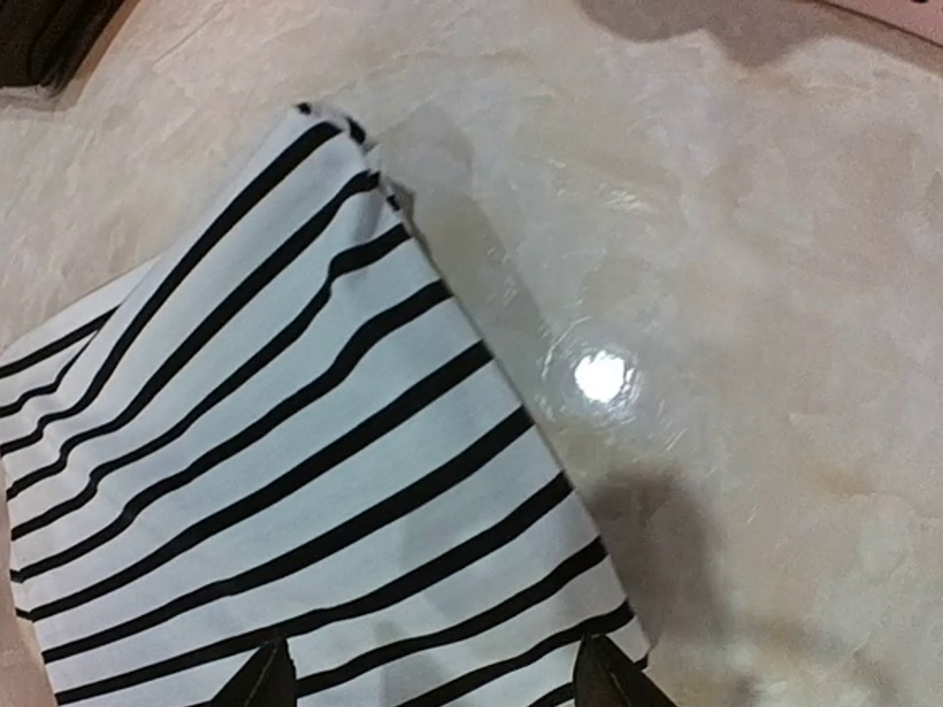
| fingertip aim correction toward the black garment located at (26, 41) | left: 25.6 cm, then up: 18.7 cm |
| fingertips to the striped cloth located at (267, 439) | 9.2 cm |
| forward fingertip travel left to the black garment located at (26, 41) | 24.5 cm |
